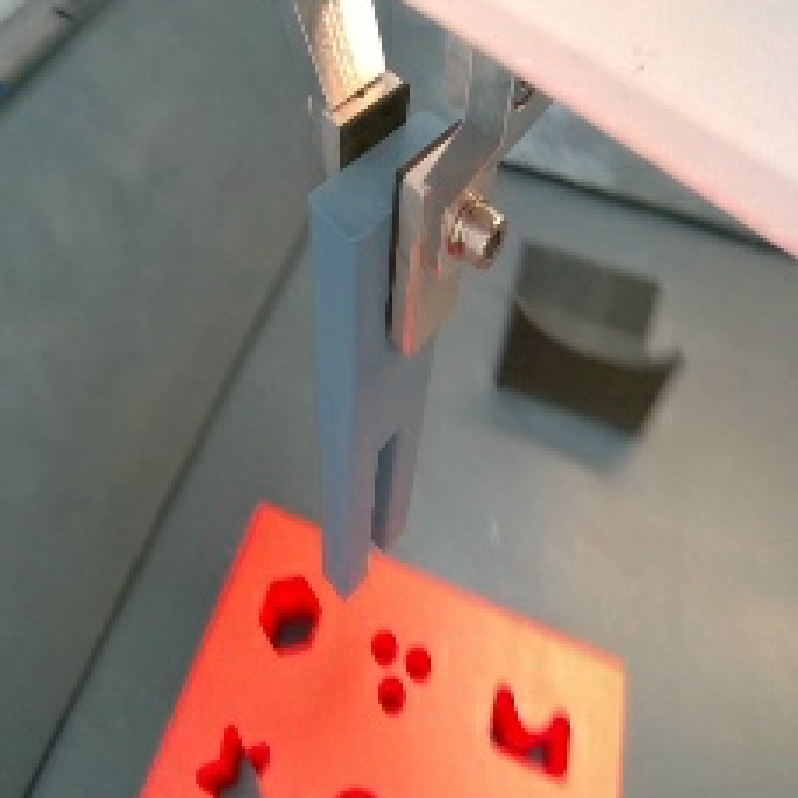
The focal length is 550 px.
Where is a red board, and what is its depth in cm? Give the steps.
Position in the image: (421, 705)
Endpoints: (190, 675), (621, 675)
Apparent size = 621 - 190 = 431 px
True size ≈ 24.2 cm
Depth = focal length × true size / apparent size = 550 × 24.2 / 431 = 30.9 cm
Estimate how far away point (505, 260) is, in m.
0.532
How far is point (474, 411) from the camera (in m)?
0.451
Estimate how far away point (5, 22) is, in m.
0.810
